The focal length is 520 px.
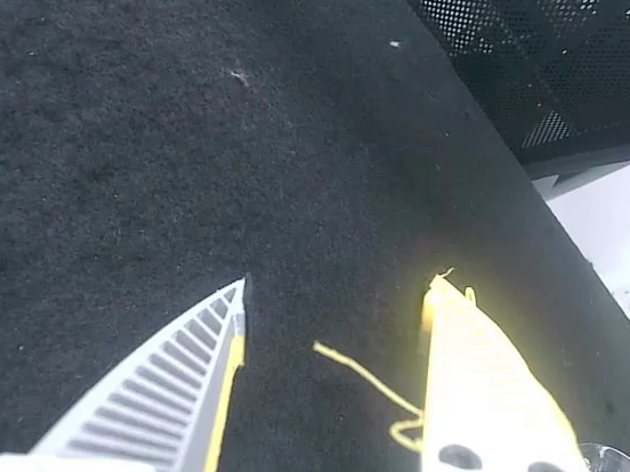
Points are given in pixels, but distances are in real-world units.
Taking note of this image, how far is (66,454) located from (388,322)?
0.196 metres

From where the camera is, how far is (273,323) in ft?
0.703

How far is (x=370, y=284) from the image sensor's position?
25.7cm

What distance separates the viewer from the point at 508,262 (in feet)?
1.121

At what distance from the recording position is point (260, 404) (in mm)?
198

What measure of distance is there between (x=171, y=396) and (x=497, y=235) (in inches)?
11.81

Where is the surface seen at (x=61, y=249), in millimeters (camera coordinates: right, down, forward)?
(-86, 4, 175)

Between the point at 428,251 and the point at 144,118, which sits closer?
the point at 144,118

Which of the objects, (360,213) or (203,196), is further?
(360,213)

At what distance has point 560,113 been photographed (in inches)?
17.01

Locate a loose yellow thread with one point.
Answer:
(373, 381)

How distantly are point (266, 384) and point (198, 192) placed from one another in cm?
8.3

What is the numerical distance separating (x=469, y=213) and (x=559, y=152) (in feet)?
0.524

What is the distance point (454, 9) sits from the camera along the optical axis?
43.2 cm

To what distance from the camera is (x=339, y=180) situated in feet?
0.893

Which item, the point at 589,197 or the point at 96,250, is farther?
the point at 589,197

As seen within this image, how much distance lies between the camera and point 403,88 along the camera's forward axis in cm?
34.9

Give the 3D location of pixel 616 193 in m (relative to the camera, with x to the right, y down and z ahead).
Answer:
(0.987, -0.141, 1.710)
